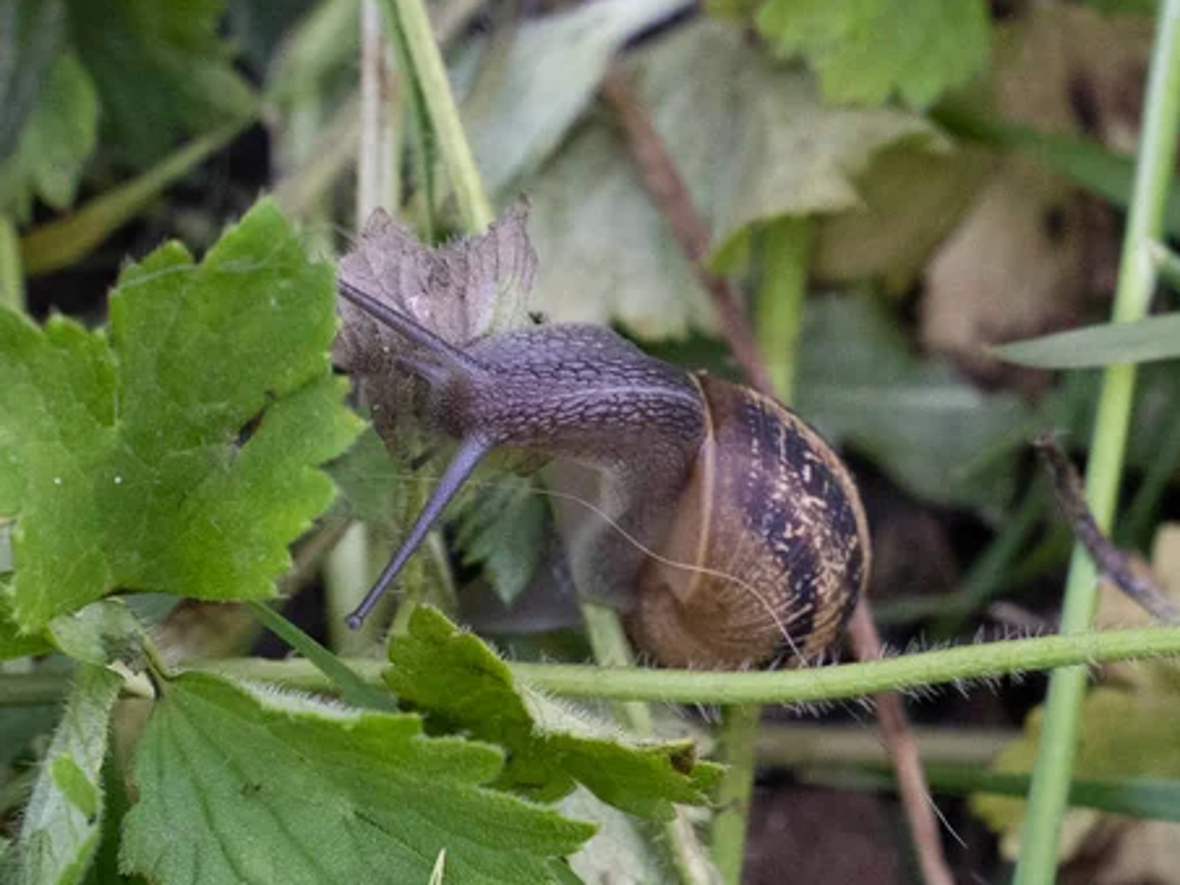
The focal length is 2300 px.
how wide the brown striped shell @ column 755, row 544 is?
1: 0.042 metres 2: 0.027 metres 3: 0.105 metres 4: 0.067 metres
Answer:
2
Estimate the distance from the camera to the plant stem @ column 909, row 664.
1: 0.308 metres 2: 0.137 metres 3: 0.205 metres 4: 0.091 metres
Answer:
3
